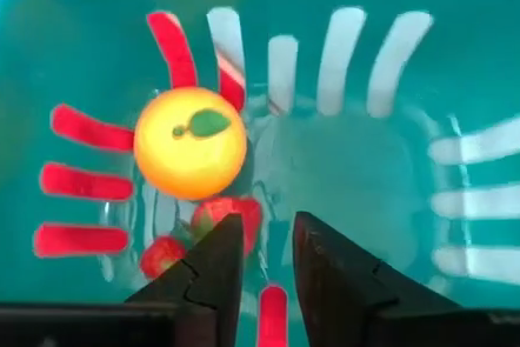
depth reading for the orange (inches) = 6.3
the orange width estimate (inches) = 1.9
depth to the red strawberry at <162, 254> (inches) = 7.3
